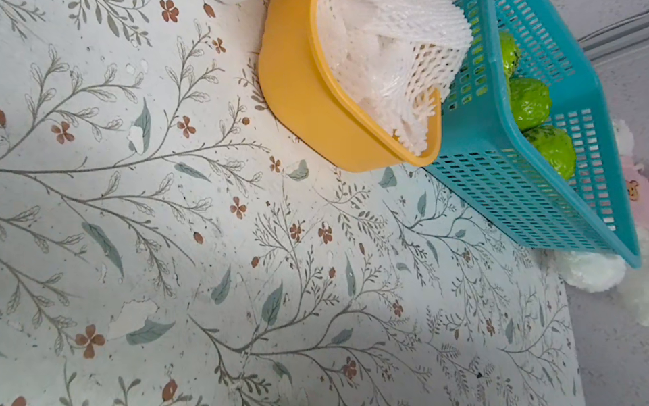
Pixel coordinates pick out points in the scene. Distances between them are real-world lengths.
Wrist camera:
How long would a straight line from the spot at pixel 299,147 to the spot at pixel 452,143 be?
roughly 169 mm
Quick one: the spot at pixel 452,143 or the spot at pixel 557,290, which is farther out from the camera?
the spot at pixel 557,290
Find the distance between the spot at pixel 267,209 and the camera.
roughly 318 mm
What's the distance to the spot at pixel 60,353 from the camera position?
roughly 189 mm
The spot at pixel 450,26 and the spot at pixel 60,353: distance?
roughly 343 mm
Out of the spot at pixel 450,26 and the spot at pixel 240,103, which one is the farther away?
the spot at pixel 450,26
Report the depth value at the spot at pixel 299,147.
roughly 361 mm
